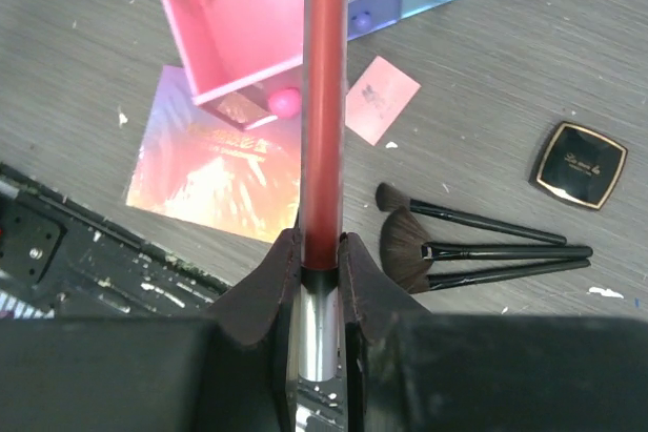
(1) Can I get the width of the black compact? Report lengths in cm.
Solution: 6.8
